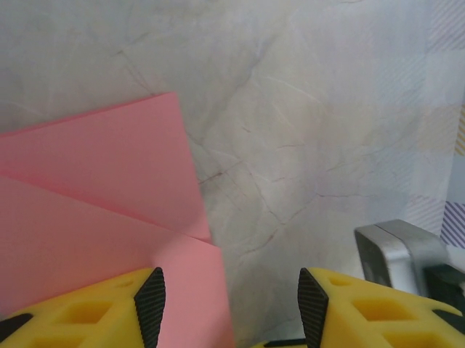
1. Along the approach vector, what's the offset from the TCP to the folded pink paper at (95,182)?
8 mm
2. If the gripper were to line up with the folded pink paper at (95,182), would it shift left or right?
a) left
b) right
a)
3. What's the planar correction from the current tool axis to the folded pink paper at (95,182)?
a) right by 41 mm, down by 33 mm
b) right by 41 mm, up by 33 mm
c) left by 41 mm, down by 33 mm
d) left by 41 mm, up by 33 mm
d)
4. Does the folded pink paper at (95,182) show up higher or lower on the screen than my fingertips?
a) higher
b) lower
a)
